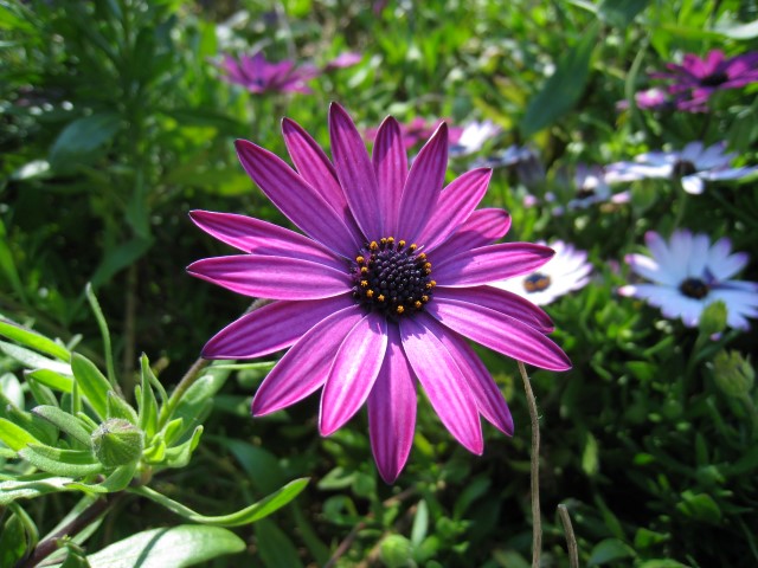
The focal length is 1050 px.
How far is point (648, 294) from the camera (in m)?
0.22
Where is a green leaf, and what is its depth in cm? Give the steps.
Location: (237, 516)
Edges: (130, 490), (303, 488)
Size in the image = √((303 − 130)² + (490 − 488)²) = 173 px
Actual size ≈ 2.8 cm
Distance from the camera = focal length × actual size ÷ size in the image = 1050 × 2.8 ÷ 173 = 17.0 cm
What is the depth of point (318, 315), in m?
0.17
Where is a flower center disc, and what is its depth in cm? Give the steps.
Location: (392, 278)
Edges: (355, 257), (430, 299)
Size in the image = √((430 − 355)² + (299 − 257)²) = 86 px
Actual size ≈ 1.5 cm
Distance from the camera = focal length × actual size ÷ size in the image = 1050 × 1.5 ÷ 86 = 18.3 cm
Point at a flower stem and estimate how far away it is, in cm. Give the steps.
Location: (194, 375)
Edges: (159, 426), (261, 298)
Size in the image = √((261 − 159)² + (426 − 298)²) = 164 px
Actual size ≈ 2.7 cm
Distance from the camera = focal length × actual size ÷ size in the image = 1050 × 2.7 ÷ 164 = 17.3 cm
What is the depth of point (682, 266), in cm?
23.7
